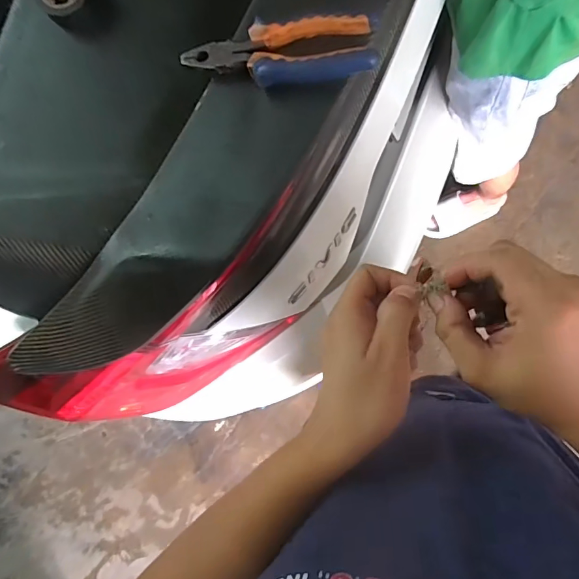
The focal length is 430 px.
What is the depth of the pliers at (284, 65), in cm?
38.3
